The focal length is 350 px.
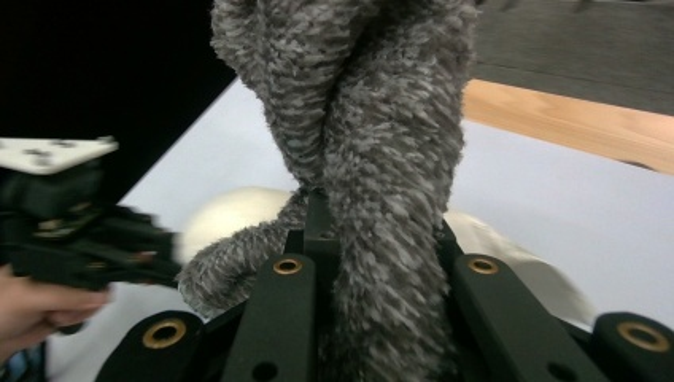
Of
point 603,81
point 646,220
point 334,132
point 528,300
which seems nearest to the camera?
point 528,300

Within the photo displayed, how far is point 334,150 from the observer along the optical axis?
83 mm

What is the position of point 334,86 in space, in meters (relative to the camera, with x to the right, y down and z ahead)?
(0.000, -0.025, 0.083)

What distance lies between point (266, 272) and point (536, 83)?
4.621ft

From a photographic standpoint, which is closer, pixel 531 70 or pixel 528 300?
pixel 528 300

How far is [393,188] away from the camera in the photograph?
73 millimetres

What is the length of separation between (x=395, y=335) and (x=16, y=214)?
279 millimetres

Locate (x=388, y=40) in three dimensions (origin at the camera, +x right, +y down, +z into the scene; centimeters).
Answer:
(1.2, -3.3, 7.7)

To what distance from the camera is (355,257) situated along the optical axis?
7.4 centimetres

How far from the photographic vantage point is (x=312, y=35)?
7.0cm

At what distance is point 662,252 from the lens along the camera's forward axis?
0.25 meters

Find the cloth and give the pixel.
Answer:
(382,120)

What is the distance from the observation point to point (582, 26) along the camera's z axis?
1.27 metres

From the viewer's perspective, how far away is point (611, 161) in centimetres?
29.3

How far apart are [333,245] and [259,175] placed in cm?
38.1

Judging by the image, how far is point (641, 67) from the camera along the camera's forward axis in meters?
1.09

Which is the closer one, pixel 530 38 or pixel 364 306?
pixel 364 306

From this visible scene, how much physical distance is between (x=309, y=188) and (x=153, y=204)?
1.545 ft
